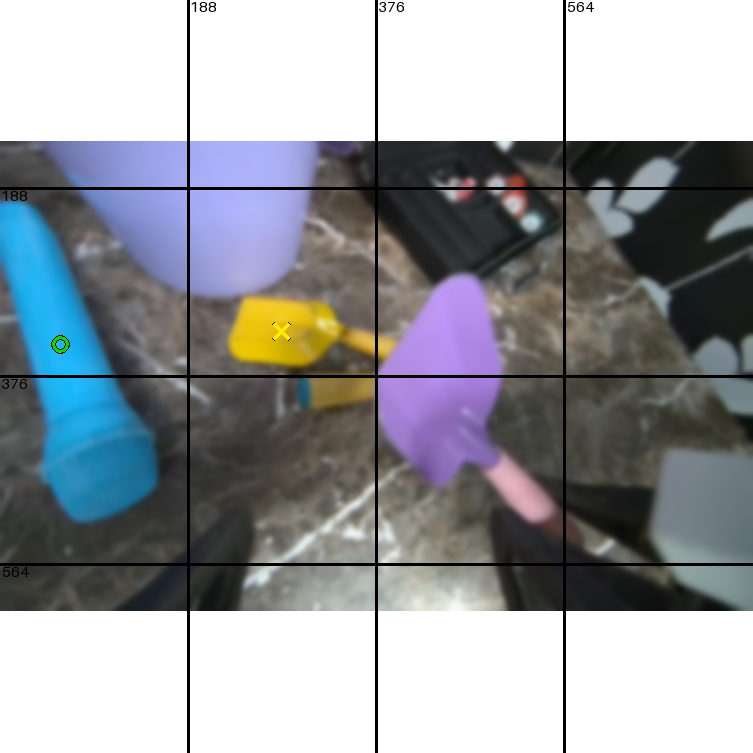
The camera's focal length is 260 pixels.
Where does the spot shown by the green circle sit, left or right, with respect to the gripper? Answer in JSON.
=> {"value": "left"}
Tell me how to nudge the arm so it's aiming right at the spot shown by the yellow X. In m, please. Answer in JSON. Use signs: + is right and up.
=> {"right_m": -0.076, "up_m": 0.012}
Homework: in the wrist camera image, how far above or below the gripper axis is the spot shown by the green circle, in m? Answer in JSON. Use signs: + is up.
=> {"up_m": 0.026}
